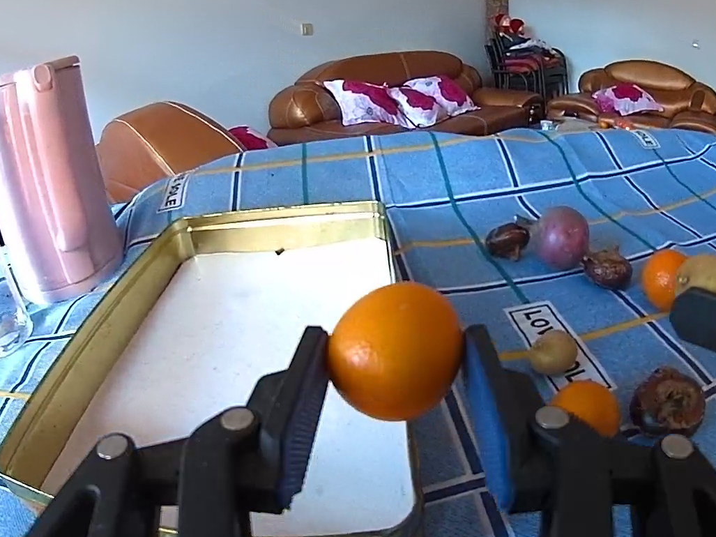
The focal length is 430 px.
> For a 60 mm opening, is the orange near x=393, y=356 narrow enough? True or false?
True
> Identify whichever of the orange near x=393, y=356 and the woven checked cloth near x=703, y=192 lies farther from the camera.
The woven checked cloth.
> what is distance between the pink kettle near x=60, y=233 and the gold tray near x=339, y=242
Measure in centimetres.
It's about 25.3 cm.
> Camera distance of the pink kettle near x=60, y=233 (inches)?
The depth is 11.0 in.
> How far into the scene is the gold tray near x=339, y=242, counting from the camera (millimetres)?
It's 372 mm away.
